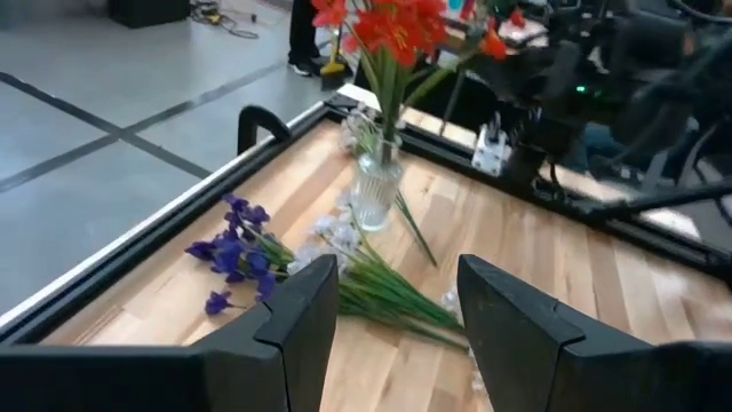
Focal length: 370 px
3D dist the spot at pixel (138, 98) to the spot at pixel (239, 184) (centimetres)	214.8
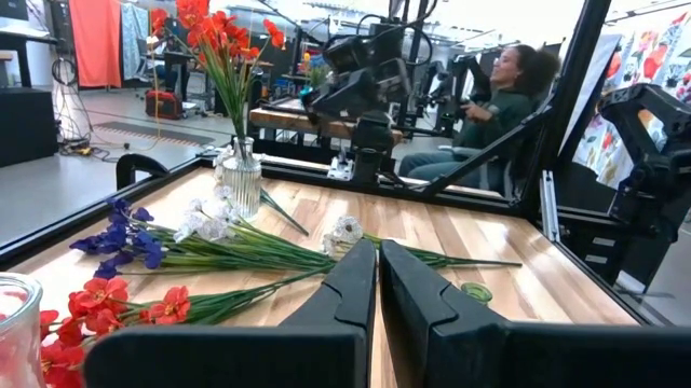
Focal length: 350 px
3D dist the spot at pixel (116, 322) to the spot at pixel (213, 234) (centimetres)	17.4
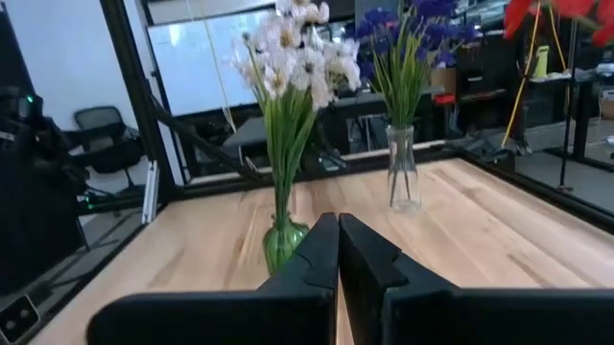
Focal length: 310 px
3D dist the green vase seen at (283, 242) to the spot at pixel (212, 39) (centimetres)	306.4
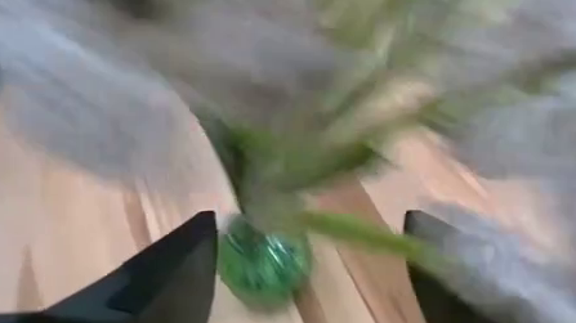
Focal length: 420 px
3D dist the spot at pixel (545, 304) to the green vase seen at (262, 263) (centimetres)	21.6
